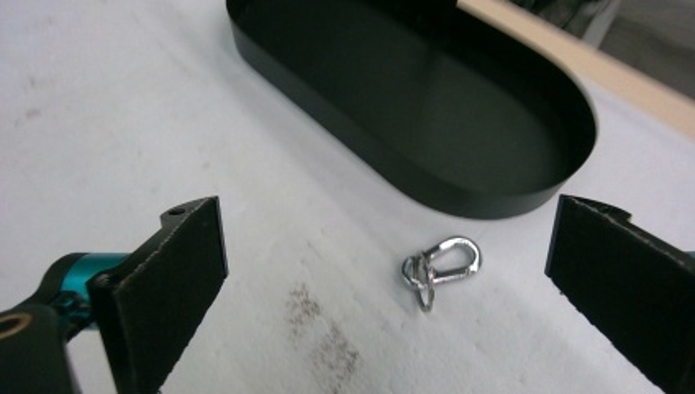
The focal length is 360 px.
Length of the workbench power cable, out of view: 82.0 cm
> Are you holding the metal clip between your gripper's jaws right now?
No, it's on the surface
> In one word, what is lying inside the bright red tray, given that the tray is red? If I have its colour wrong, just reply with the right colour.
Black
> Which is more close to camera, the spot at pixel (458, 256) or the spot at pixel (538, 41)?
the spot at pixel (458, 256)
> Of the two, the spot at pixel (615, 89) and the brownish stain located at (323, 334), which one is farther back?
the spot at pixel (615, 89)
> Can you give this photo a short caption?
Metal clip beside a black tray
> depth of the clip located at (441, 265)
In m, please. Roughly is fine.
approximately 0.20 m
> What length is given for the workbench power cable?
82.0 cm
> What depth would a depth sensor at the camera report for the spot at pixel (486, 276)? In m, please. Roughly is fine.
approximately 0.20 m
